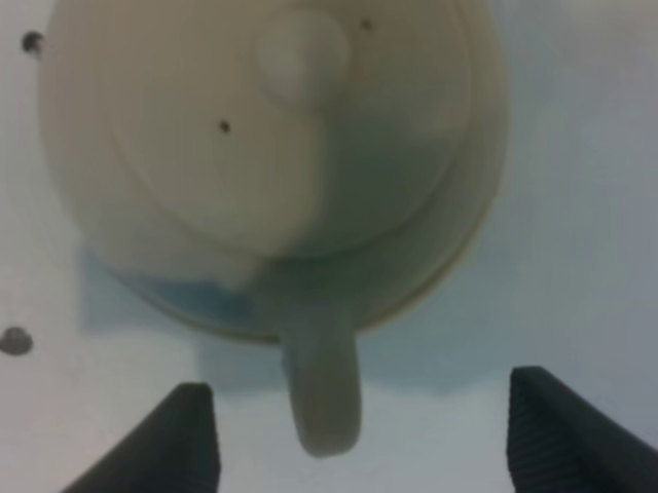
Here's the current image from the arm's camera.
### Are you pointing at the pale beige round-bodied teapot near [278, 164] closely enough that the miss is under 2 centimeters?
No

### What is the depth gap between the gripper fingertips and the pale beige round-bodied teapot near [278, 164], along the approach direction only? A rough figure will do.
About 0.05 meters

